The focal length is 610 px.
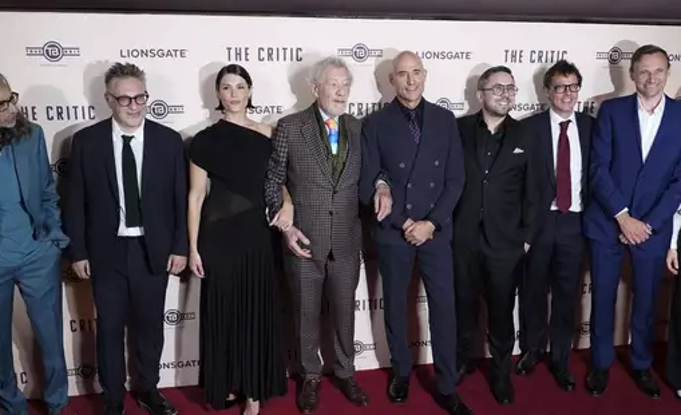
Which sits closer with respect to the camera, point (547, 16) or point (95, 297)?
point (95, 297)

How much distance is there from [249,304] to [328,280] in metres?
0.42

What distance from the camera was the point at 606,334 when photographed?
3.42 m

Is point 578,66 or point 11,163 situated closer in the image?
point 11,163

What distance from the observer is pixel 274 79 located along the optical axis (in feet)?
11.1

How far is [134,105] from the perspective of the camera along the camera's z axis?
286 centimetres

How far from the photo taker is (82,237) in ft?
9.72

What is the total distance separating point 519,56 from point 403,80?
100 centimetres

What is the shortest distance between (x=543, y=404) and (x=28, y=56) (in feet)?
10.9

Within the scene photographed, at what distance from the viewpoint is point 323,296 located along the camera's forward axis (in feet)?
11.2

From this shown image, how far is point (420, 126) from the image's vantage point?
10.1 feet

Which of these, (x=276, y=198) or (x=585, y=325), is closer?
(x=276, y=198)

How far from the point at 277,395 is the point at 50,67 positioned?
6.84 feet

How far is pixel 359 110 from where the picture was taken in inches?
139

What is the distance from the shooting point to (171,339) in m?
3.57

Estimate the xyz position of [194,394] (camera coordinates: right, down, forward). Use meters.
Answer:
(-0.84, 1.08, 3.51)

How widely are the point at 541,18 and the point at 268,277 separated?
135 inches

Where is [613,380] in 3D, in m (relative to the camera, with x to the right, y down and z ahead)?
(1.63, 1.03, 3.58)

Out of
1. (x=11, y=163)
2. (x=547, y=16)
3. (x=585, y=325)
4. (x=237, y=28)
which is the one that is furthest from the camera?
(x=547, y=16)

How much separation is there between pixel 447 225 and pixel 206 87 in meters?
1.50

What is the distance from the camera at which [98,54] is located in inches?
126

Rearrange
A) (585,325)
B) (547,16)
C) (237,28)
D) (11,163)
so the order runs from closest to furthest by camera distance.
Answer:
(11,163)
(237,28)
(585,325)
(547,16)

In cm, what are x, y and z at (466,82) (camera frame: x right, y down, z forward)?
(75, -74, 359)
